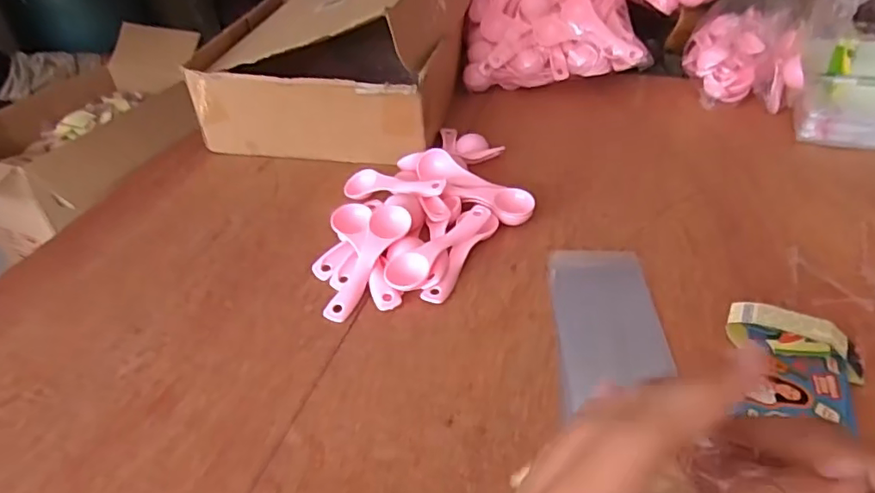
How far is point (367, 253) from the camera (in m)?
0.47
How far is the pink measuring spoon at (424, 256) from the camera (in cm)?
47.9
